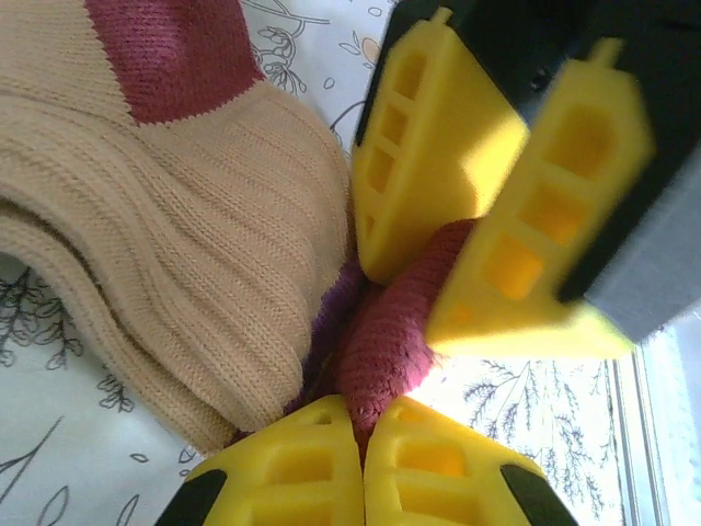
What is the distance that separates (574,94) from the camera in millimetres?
65

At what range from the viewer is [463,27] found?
0.088 meters

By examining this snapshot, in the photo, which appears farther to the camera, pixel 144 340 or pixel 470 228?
pixel 470 228

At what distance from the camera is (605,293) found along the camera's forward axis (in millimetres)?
63

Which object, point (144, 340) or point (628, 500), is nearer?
point (144, 340)

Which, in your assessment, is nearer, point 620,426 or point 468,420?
point 468,420

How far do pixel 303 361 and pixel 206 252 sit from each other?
0.105 ft

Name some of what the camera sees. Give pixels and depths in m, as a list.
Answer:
- tan sock (198, 242): 0.086 m

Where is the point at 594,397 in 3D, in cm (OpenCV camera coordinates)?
(12.2, 6.8, 21.5)

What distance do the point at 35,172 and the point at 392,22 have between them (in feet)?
0.280

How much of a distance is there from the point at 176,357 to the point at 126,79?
0.192 ft

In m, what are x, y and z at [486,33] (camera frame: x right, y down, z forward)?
(0.029, -0.050, 0.091)

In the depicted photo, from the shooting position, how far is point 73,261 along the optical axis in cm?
7.4

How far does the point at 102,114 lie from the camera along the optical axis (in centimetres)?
8.5

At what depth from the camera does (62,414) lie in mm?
78

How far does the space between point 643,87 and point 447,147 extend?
0.157ft

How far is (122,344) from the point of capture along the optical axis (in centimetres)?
8.0

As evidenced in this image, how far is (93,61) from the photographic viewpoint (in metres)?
0.085
